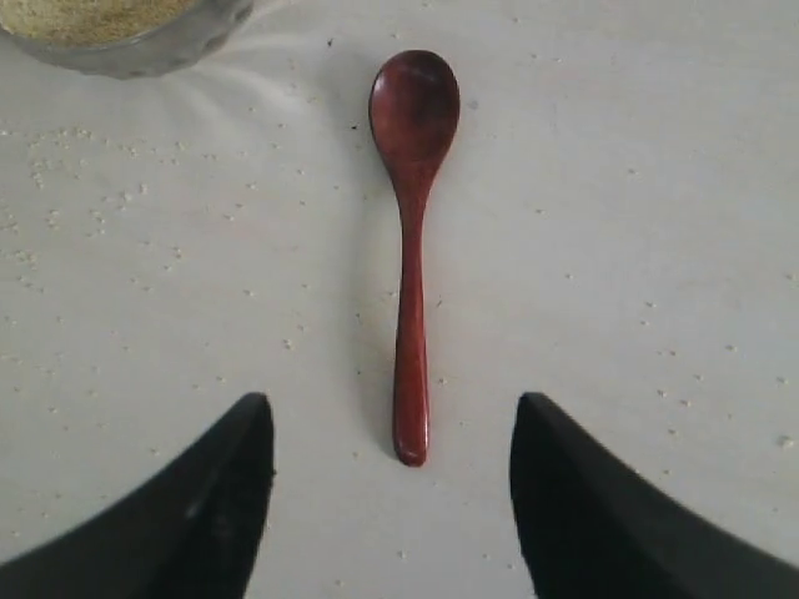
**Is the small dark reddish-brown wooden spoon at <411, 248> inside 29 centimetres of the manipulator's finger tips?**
Yep.

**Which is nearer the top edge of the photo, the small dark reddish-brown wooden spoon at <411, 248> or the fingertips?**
The small dark reddish-brown wooden spoon at <411, 248>.

